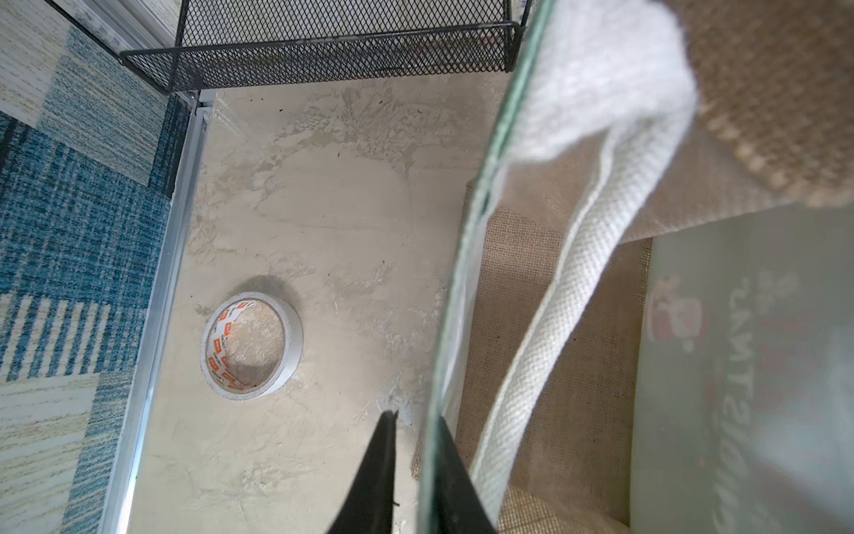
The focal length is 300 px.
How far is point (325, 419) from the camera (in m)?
0.276
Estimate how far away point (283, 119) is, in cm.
35.9
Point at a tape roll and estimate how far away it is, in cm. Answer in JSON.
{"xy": [217, 373], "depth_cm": 28.4}
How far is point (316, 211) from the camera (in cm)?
32.6
